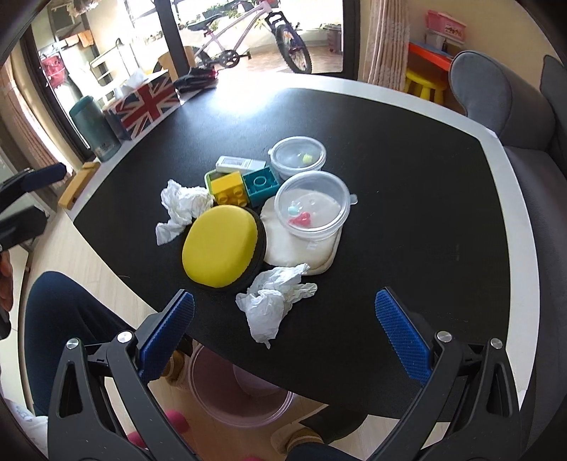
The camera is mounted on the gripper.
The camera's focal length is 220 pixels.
Has point <301, 288> got more than 8 centimetres of space between it and the camera? Yes
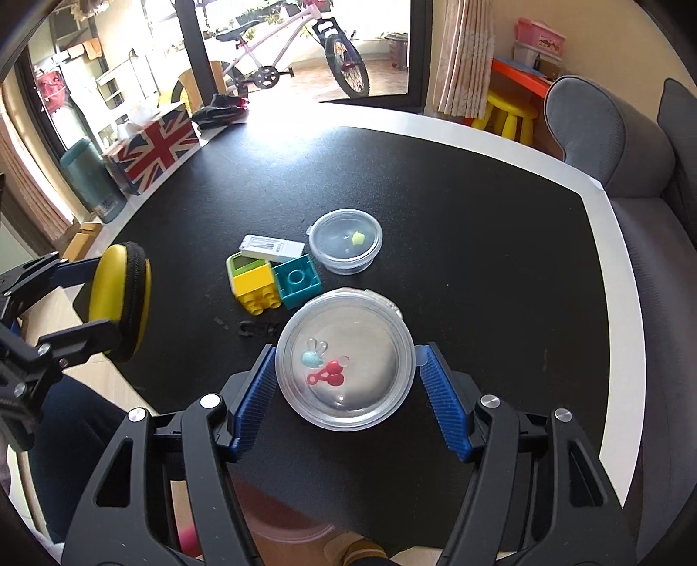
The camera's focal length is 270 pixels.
Has point <403, 353> got more than 5 centimetres of space between it and the camera? Yes
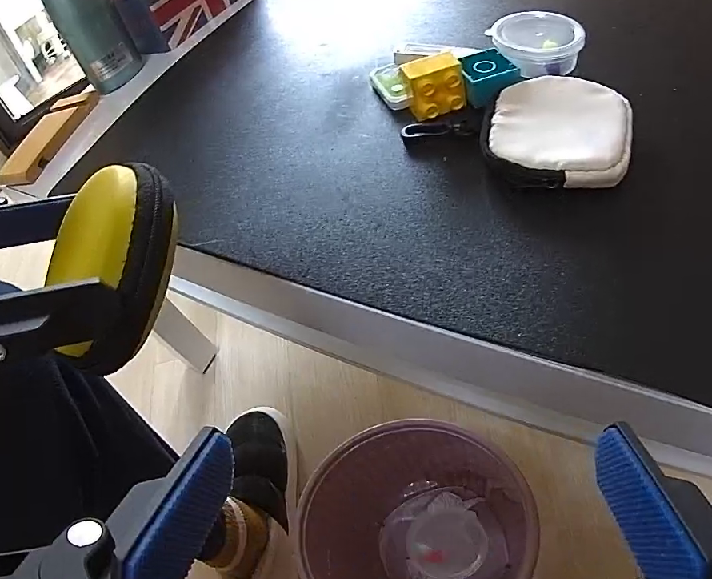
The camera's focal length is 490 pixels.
Has point <598, 529> got more than 98 centimetres of space between it and the camera? No
